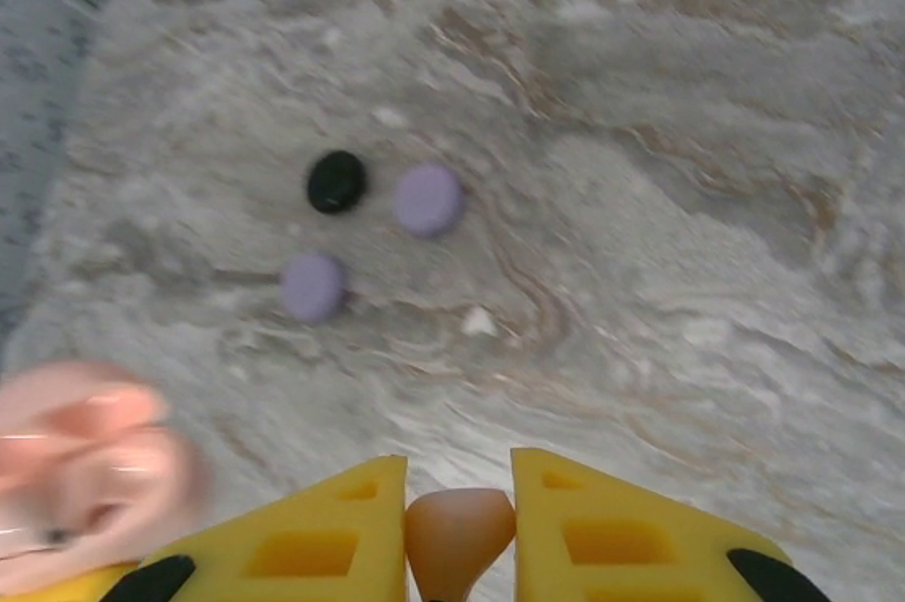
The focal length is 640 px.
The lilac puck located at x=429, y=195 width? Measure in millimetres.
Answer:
48 mm or so.
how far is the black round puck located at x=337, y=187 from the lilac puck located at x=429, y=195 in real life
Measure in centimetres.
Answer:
I get 8.0 cm.
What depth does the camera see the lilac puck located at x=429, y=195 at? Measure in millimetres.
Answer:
Its depth is about 420 mm.
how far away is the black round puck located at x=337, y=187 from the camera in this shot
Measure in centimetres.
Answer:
Somewhere near 45.9 cm.
